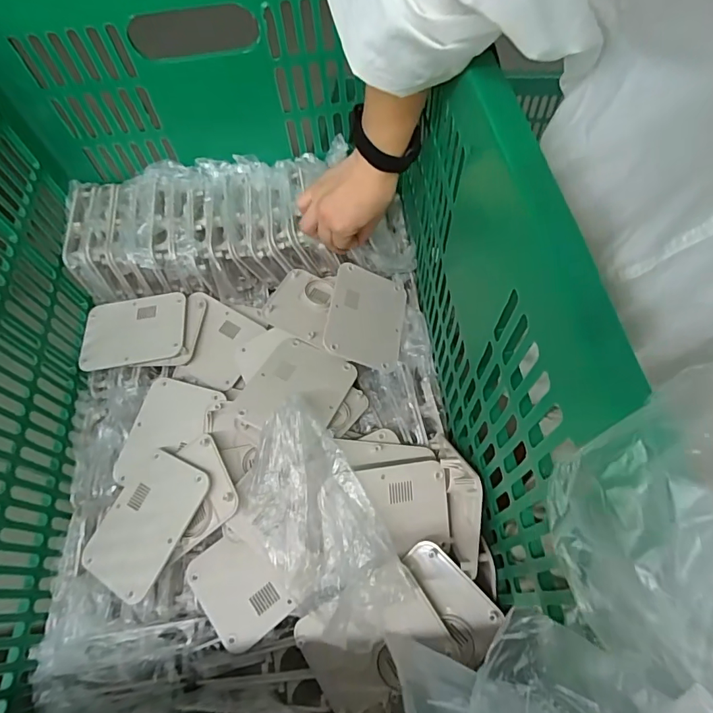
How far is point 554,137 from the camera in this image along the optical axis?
11.99 inches

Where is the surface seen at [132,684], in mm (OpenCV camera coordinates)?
(-204, 298, 410)

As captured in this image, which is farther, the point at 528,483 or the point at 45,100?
the point at 45,100

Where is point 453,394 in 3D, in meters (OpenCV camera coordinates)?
(0.098, 0.038, 0.455)

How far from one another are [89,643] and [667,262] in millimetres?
548

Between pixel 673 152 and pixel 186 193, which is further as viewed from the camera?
pixel 186 193

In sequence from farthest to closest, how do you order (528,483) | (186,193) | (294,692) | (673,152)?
(186,193)
(294,692)
(528,483)
(673,152)

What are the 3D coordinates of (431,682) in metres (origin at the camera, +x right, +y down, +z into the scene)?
(0.030, 0.130, 0.180)

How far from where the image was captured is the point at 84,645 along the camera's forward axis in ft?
1.39

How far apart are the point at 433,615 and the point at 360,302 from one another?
0.34 m

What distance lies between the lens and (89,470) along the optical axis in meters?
0.51

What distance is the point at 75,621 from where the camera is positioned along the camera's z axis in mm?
430

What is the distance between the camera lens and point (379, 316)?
1.827 feet

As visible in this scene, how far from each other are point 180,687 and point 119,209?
20.56 inches

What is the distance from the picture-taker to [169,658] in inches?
16.40

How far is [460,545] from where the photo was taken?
1.398 ft

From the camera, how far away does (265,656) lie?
41.9 cm

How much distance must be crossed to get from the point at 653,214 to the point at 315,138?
1.500 ft

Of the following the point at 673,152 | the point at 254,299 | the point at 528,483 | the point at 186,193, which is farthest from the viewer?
the point at 254,299

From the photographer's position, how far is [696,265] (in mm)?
189

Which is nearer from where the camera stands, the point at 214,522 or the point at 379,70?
the point at 379,70

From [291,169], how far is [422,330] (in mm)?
276

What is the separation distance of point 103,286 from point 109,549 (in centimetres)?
32.2
